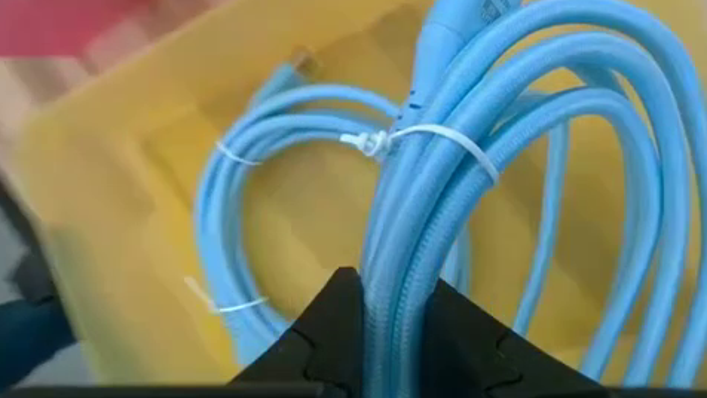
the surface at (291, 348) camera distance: 6.7 cm.
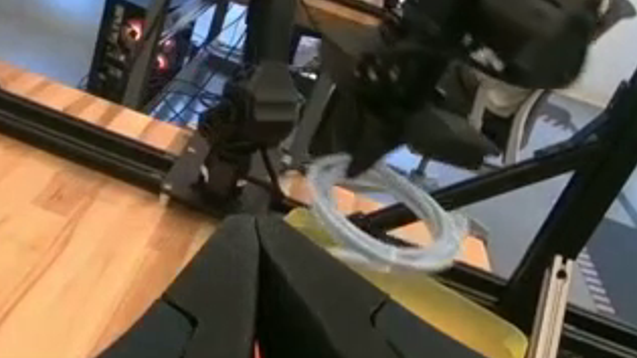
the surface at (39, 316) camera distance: 55.4 cm.
